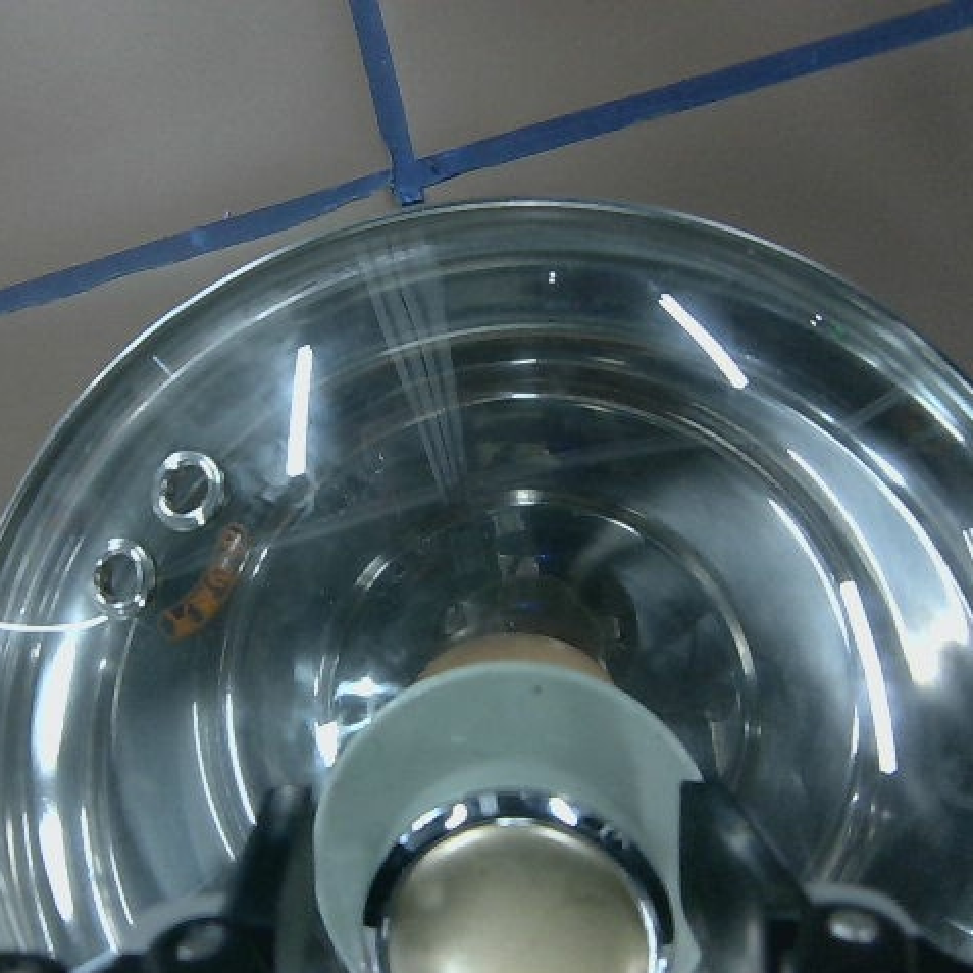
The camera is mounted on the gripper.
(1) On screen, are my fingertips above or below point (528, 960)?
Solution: above
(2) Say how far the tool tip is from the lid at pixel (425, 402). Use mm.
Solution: 99
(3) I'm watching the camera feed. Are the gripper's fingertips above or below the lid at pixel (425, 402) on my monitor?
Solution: below
